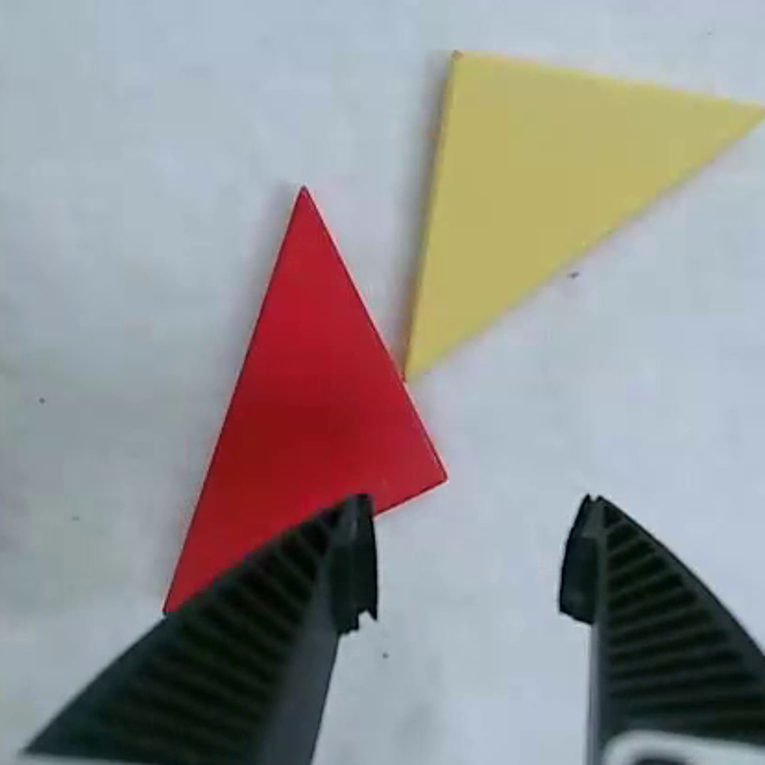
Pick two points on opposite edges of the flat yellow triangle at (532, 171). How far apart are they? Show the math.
Real size ≈ 4.8 cm
Edges: (449, 61), (590, 249)
Size in pixels = √((590 − 449)² + (249 − 61)²) = 235 px
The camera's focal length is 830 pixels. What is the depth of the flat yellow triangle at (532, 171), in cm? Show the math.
Depth = focal length × real size ÷ size in pixels = 830 × 4.8 ÷ 235 = 17.0 cm
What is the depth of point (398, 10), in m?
0.17
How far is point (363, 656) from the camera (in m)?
0.19
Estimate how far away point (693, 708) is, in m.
0.09
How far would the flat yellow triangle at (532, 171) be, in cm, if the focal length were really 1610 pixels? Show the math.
Depth = focal length × real size ÷ size in pixels = 1610 × 4.8 ÷ 235 = 32.9 cm
